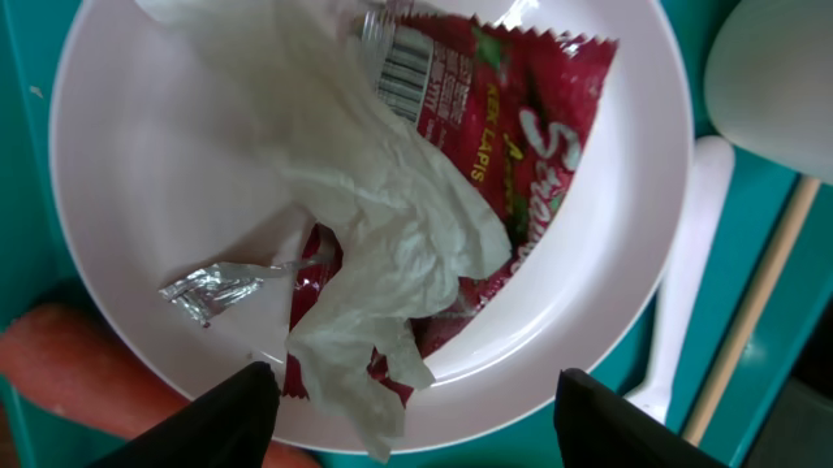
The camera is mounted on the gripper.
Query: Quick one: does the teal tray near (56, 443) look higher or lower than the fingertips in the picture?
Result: Lower.
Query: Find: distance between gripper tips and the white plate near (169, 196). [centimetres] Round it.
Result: 10 cm.
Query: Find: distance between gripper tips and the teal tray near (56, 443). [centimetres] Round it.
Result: 16 cm.
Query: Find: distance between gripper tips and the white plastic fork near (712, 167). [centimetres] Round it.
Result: 13 cm.
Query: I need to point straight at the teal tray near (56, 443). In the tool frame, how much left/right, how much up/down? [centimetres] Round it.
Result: Left 14 cm and down 7 cm.
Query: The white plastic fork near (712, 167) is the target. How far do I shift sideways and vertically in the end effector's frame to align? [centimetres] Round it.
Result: Right 10 cm and up 3 cm.
